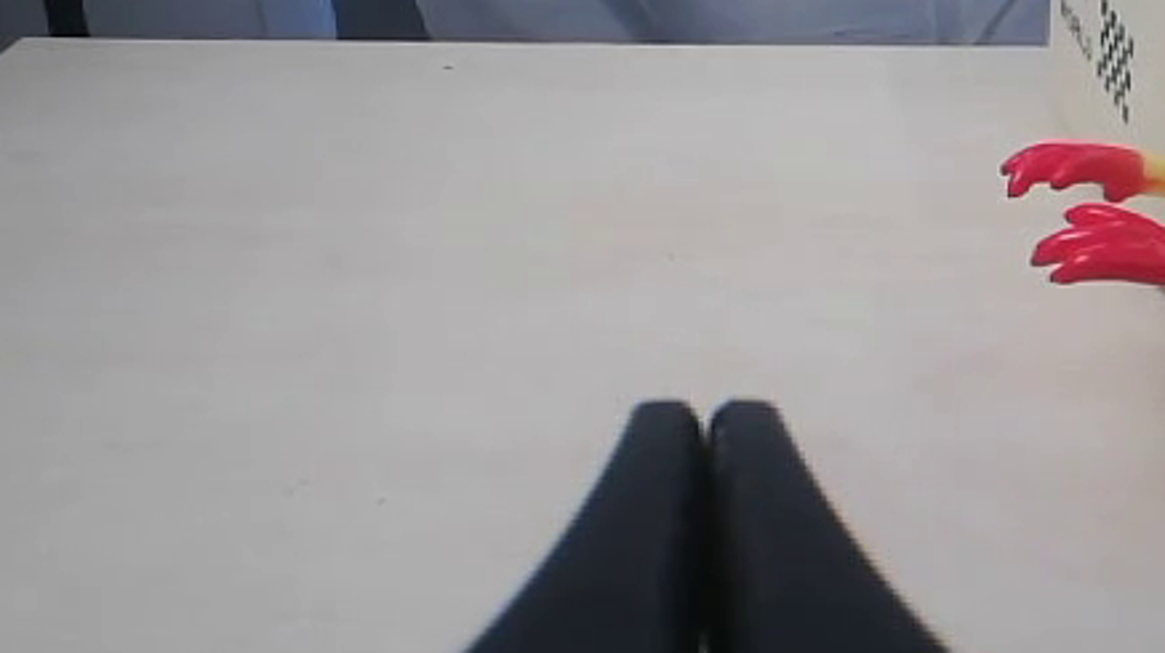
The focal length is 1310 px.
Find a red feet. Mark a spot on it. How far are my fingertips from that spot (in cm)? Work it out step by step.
Where the fingertips would meet: pixel (713, 492), depth ≈ 12.0 cm
Red feet: pixel (1057, 163), depth ≈ 39.1 cm
Ahead = object depth - fingertip depth = 39.1 - 12.0 = 27.1 cm
Right of the fingertips ≈ 10.6 cm
Down from the fingertips ≈ -2.6 cm
Straight-line distance = sqrt(ahead^2 + right^2 + down^2) = sqrt(27.1^2 + 10.6^2 + (-2.6)^2) = 29.2 cm
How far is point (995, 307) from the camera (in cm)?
48.1
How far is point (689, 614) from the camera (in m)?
0.086
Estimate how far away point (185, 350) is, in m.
0.468
